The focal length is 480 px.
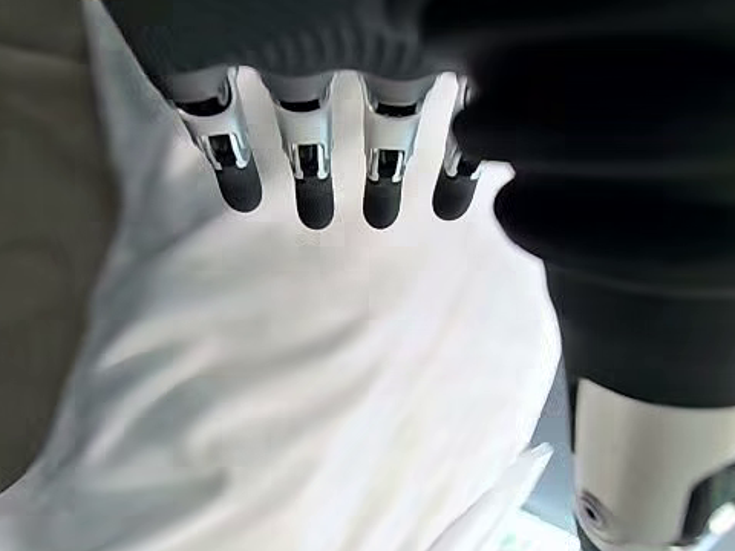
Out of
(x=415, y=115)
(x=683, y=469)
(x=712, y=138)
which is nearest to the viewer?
(x=712, y=138)

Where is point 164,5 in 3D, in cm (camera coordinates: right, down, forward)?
(-2.9, -3.9, 7.5)

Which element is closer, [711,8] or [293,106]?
[711,8]

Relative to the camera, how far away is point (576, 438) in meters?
0.084

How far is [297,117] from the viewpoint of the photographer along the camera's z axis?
134 mm

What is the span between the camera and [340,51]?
0.081 metres

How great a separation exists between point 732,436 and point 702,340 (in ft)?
0.068

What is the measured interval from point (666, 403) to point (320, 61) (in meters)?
0.077

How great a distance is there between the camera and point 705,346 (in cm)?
6.0

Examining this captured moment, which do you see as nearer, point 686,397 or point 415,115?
point 686,397

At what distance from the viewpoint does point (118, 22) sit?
3.42 inches

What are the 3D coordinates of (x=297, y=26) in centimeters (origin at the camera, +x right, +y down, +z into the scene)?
(-1.0, -3.7, 7.5)

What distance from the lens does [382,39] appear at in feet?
0.245

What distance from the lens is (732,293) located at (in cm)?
5.6

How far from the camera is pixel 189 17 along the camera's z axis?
7.6 centimetres

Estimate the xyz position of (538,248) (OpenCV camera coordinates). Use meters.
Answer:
(0.024, -0.004, 0.068)

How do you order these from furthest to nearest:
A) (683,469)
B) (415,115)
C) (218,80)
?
(415,115) → (218,80) → (683,469)

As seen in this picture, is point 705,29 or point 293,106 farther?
point 293,106

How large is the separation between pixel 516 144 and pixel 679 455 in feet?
0.170

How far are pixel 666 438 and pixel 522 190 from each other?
43 millimetres

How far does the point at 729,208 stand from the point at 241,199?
149mm

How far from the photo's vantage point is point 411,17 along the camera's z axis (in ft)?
0.217
